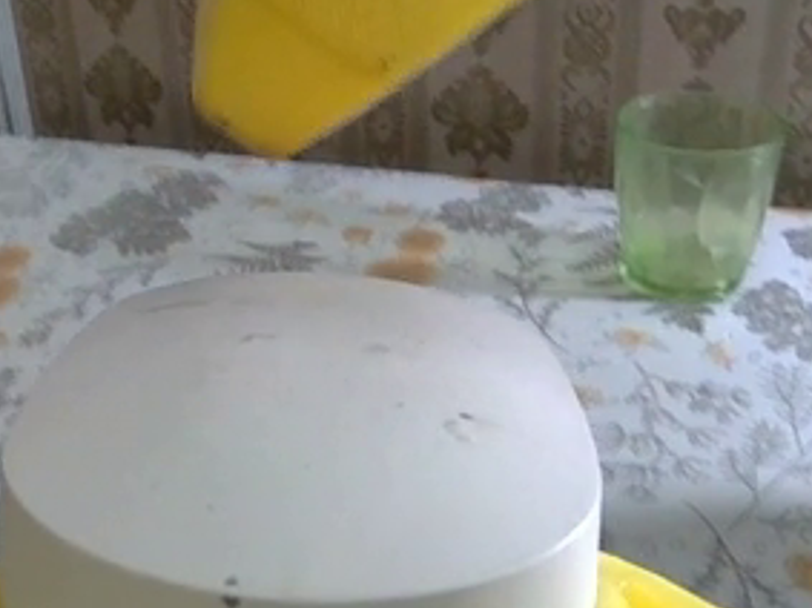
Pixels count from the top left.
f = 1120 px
To be at the lid, must the pale green cup go farther from the camera or closer to it? Answer: closer
right or left: where does the pale green cup have to go to get to the lid? Answer: left
If the robot picked up the pale green cup, which way would it have to carry it in the image to reach the lid, down or up? Answer: down
